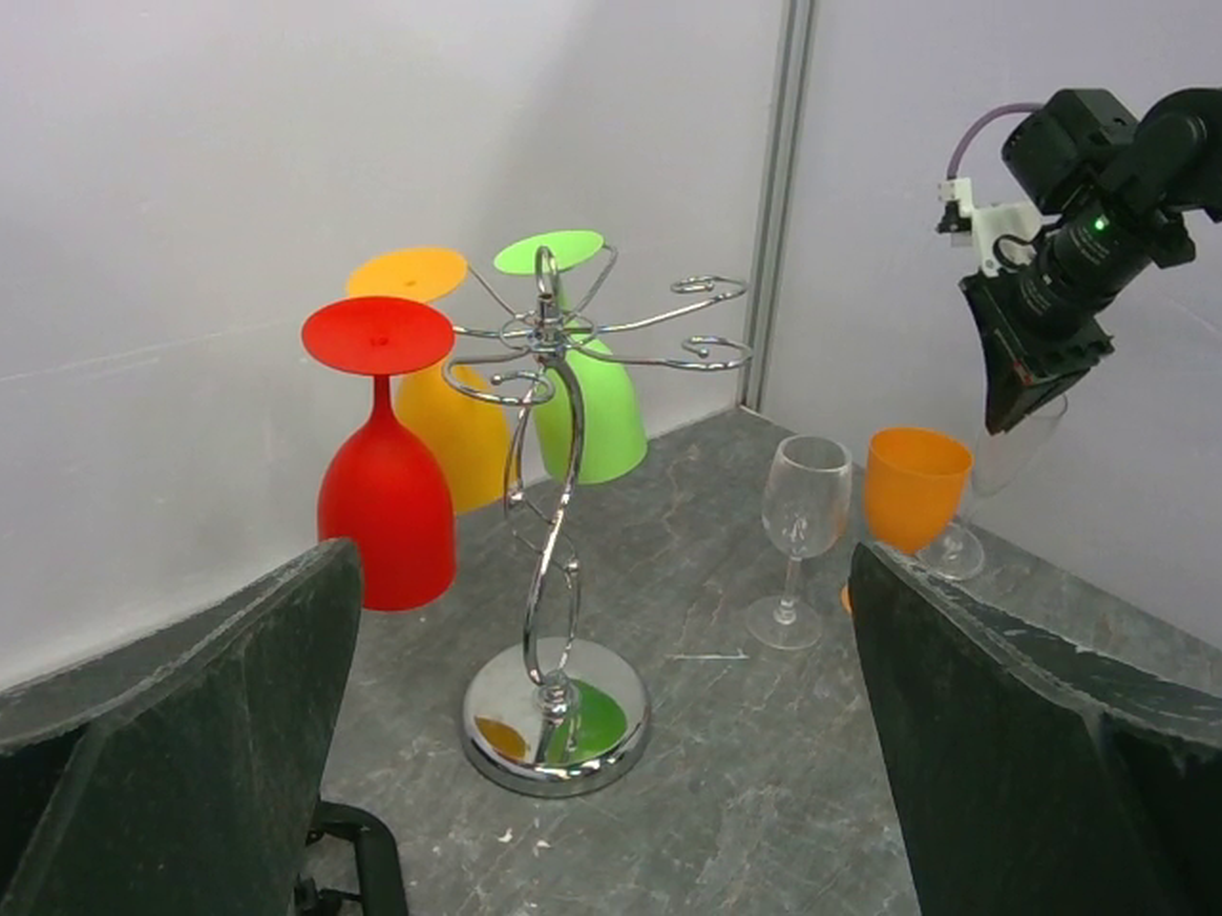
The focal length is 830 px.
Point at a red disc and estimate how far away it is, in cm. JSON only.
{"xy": [375, 334], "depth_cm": 41.7}
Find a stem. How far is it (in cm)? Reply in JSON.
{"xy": [791, 581], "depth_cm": 75.9}
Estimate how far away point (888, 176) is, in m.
0.89
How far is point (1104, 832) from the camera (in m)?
0.07
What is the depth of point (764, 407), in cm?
114.3
